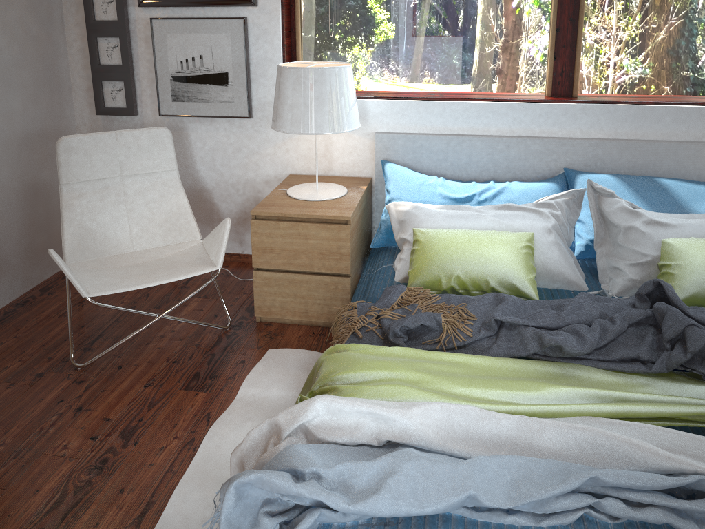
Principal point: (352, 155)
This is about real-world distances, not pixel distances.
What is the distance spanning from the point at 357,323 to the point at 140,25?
6.51ft

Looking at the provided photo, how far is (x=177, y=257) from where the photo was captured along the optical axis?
2.61 meters

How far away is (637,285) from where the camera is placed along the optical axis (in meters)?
2.19

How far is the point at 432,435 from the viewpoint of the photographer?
1.39 metres

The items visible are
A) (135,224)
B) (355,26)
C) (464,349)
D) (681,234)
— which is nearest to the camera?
(464,349)

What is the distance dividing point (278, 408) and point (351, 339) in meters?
0.38

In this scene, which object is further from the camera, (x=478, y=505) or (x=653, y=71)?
(x=653, y=71)

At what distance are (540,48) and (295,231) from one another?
57.9 inches

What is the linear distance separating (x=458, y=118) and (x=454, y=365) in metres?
1.48

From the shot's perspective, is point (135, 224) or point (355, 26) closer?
point (135, 224)

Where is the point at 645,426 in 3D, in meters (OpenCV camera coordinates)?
(0.69, 0.63, 1.41)

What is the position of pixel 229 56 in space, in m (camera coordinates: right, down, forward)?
(-0.61, -0.49, 2.99)

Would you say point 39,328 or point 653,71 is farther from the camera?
point 653,71

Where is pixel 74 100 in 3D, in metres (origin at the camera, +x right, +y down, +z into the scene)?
(-1.50, -0.29, 3.24)

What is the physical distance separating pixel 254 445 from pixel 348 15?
2.12 metres

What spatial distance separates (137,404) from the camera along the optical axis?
82.1 inches

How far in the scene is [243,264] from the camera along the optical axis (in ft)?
10.7

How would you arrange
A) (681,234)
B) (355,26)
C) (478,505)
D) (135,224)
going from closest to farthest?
(478,505) → (681,234) → (135,224) → (355,26)

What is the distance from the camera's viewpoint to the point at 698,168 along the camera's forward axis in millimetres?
2726

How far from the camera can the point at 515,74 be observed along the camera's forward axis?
9.66 ft

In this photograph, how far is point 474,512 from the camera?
48.5 inches

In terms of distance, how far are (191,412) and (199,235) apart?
89 centimetres

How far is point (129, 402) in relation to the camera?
6.88 feet
